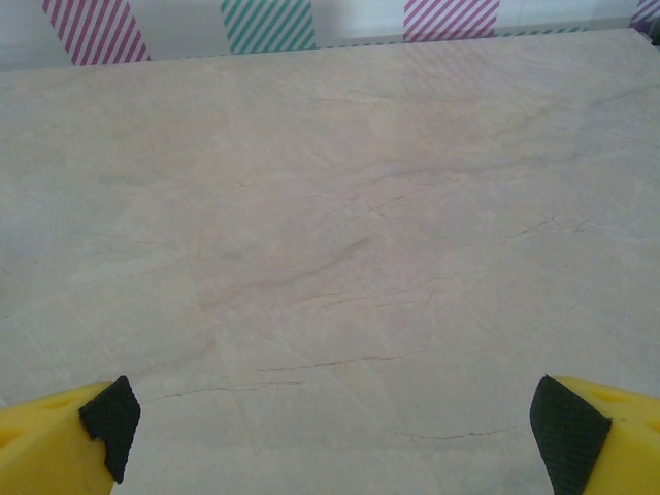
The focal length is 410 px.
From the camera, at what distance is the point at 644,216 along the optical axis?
0.217m

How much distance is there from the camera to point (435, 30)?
391 mm

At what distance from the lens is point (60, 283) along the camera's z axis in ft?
0.726

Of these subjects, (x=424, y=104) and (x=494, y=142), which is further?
(x=424, y=104)

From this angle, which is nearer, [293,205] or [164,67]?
[293,205]

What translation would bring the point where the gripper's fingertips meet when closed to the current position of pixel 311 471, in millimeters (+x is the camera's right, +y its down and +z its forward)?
(-6, 48, 58)

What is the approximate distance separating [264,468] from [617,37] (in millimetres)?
432

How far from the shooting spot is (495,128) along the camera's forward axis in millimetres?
279

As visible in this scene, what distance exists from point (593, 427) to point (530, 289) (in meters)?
0.132

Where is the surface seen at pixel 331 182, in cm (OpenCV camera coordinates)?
(0.4, -4.2, 25.7)

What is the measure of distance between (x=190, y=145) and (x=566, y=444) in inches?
11.23

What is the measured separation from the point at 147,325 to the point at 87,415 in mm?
128

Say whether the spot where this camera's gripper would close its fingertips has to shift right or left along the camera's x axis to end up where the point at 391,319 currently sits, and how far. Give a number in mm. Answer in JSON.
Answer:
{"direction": "right", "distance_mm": 29}

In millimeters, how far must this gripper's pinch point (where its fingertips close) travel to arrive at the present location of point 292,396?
83

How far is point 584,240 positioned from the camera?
0.689ft

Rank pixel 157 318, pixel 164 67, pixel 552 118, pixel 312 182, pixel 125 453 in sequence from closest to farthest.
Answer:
pixel 125 453 < pixel 157 318 < pixel 312 182 < pixel 552 118 < pixel 164 67

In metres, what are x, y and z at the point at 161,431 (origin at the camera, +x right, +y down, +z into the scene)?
(-0.067, 0.075, 0.165)

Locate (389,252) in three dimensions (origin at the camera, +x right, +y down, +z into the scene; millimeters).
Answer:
(34, 2, 216)

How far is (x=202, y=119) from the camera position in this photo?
12.59 inches

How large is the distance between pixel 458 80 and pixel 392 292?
213 mm

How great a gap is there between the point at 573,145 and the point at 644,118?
0.061m

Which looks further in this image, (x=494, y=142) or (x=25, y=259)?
(x=494, y=142)

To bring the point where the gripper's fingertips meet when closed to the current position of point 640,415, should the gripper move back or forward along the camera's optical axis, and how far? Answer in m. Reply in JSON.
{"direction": "back", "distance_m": 0.022}

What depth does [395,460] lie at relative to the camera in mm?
151

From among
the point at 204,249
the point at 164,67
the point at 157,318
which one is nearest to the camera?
the point at 157,318

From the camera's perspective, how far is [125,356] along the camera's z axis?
0.620ft

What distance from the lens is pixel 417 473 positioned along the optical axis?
5.80 inches
